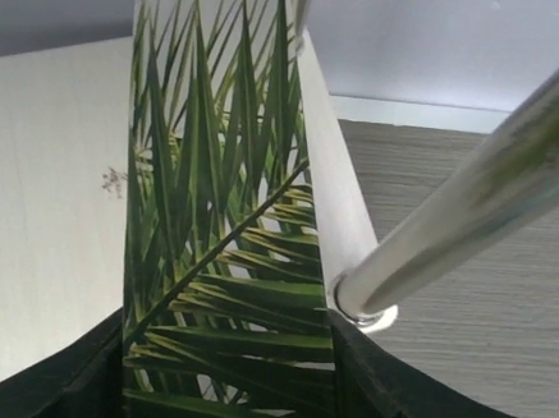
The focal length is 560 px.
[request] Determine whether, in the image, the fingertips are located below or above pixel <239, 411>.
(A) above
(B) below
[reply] A
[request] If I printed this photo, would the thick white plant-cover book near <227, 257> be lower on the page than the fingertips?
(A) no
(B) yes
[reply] A
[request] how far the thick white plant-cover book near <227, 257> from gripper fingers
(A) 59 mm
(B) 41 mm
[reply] B
